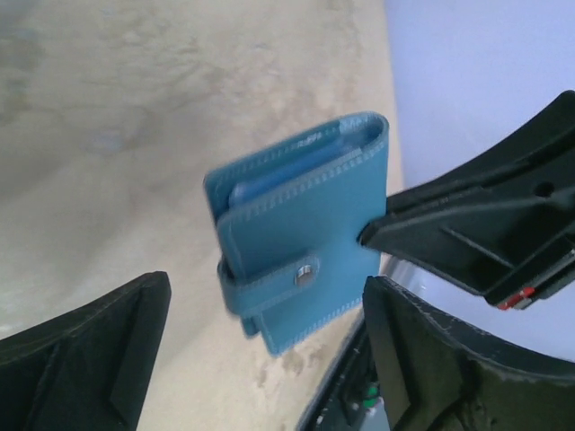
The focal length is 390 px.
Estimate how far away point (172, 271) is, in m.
0.263
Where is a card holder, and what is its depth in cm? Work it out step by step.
Pixel: (304, 233)
Edges: (218, 274), (386, 202)
Size in the image = sqrt((386 - 218)^2 + (274 - 202)^2) = 183 px
Physical size ≈ 7.9 cm
Distance = focal length * physical size / size in the image = 390 * 7.9 / 183 = 16.8 cm
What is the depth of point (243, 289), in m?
0.149
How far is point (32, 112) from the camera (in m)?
0.183
